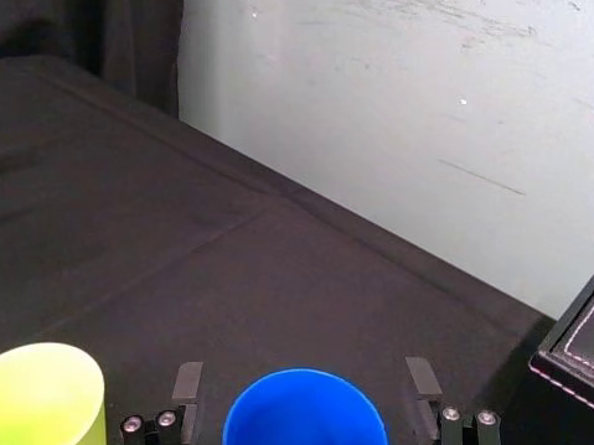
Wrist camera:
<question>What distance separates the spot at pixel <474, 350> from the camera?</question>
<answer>It's about 354 mm away.</answer>
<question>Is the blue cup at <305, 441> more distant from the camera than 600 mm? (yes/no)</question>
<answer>no</answer>
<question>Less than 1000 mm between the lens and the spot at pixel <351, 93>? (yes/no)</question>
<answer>yes</answer>
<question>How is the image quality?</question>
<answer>The image is a little soft and grainy, but the main objects are easy to make out.</answer>
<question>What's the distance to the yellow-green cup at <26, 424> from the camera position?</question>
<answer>Depth: 233 mm.</answer>
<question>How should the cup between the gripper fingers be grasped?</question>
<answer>Gently, by its opposite sides.</answer>
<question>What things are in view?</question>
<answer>A blue cup, a yellow-green cup, part of a black stitched object, gripper fingers, dark cloth and a scuffed pale wall are in view.</answer>
